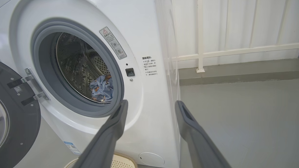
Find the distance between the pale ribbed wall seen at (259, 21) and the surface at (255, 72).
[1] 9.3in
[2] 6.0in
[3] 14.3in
[3] 14.3in
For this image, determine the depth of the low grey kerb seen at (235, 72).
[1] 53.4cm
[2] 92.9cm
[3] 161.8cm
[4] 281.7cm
[2] 92.9cm
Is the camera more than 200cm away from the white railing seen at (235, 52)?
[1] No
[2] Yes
[1] No
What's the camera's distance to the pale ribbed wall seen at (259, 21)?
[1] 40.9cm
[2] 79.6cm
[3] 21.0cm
[2] 79.6cm
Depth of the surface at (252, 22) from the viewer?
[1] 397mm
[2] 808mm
[2] 808mm
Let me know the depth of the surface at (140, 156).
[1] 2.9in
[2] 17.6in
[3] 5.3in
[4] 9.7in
[2] 17.6in
